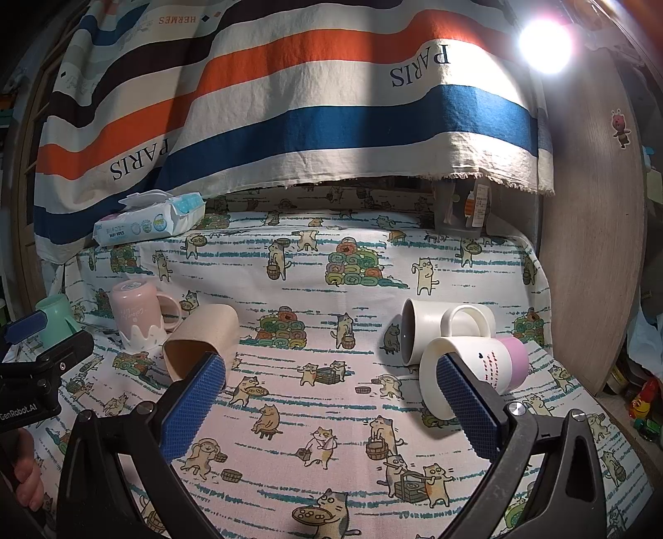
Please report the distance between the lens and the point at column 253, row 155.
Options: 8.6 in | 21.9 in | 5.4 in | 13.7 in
13.7 in
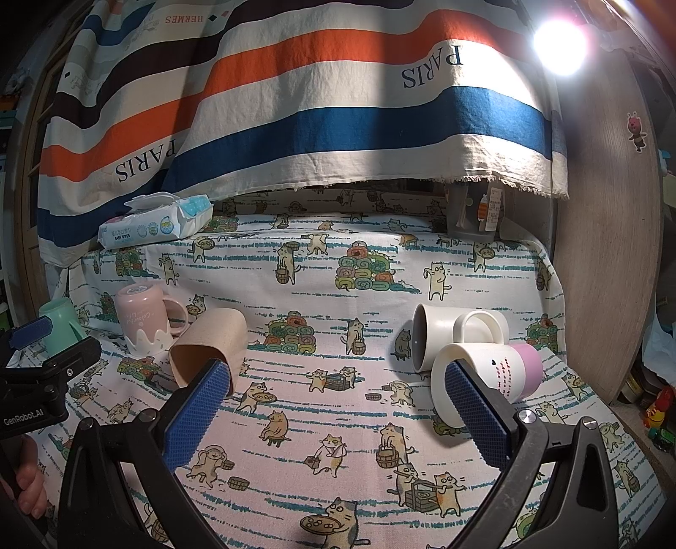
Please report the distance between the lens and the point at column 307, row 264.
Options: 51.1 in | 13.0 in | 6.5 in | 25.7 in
13.0 in
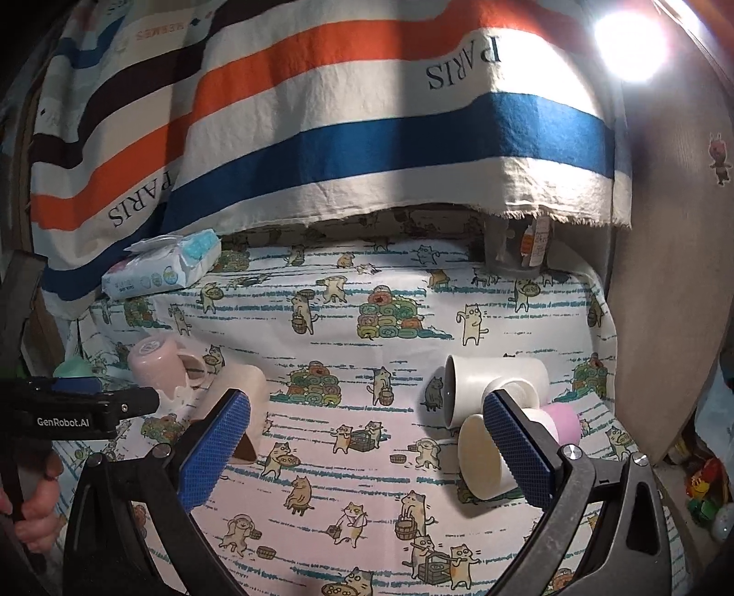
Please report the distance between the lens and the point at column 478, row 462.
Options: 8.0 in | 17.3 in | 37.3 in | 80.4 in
8.0 in
